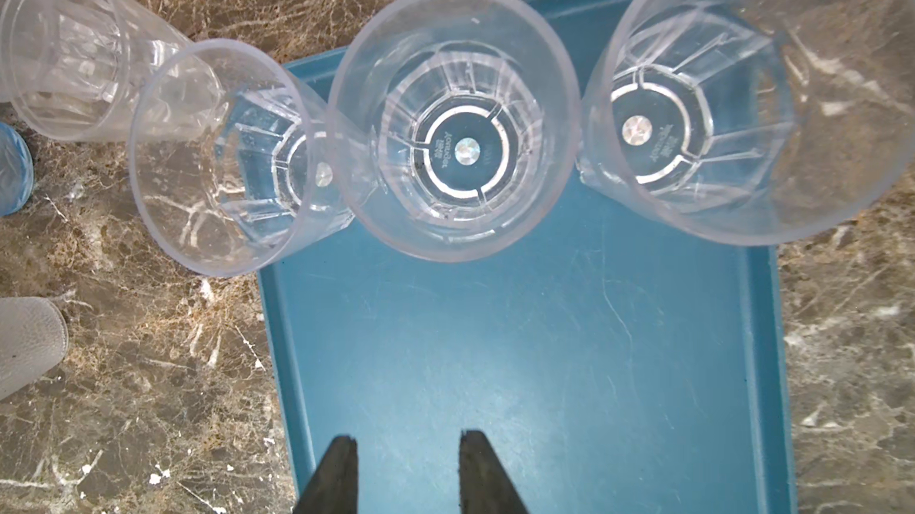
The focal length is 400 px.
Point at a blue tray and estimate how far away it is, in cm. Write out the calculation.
Pixel: (595, 343)
Opposite edges: (283, 414), (784, 374)
Apparent size = √((784 - 283)² + (414 - 374)²) = 503 px
Real size ≈ 27.3 cm
Depth = focal length · real size / apparent size = 400 · 27.3 / 503 = 21.7 cm
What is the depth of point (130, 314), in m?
0.286
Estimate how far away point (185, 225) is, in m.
0.170
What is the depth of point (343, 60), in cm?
13.5
